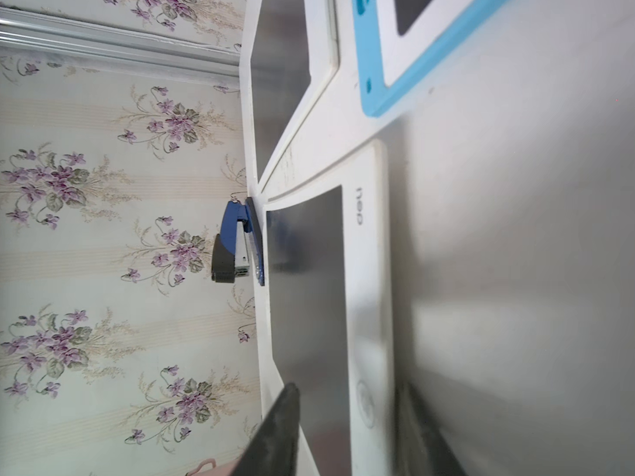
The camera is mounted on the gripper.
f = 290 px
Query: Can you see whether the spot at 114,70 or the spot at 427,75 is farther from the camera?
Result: the spot at 114,70
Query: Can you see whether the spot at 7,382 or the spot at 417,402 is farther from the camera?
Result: the spot at 7,382
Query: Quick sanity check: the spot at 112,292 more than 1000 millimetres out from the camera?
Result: no
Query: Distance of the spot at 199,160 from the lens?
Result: 540 millimetres
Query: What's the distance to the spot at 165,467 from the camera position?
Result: 490 millimetres
